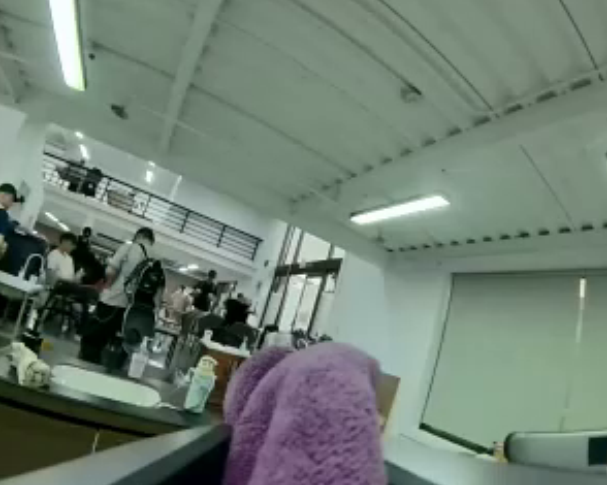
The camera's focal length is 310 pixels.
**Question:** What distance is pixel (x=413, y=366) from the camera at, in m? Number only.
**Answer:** 4.12

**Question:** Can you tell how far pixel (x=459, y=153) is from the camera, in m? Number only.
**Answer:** 2.25

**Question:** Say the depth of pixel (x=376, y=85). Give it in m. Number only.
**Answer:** 2.09

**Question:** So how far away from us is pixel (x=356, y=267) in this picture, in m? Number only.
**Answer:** 5.75

